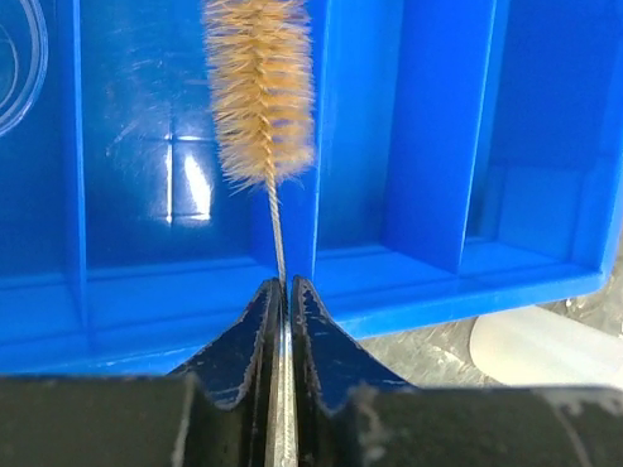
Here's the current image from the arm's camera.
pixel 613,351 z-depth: 11 inches
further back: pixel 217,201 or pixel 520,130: Pixel 520,130
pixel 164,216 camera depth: 8 inches
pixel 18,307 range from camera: 6 inches
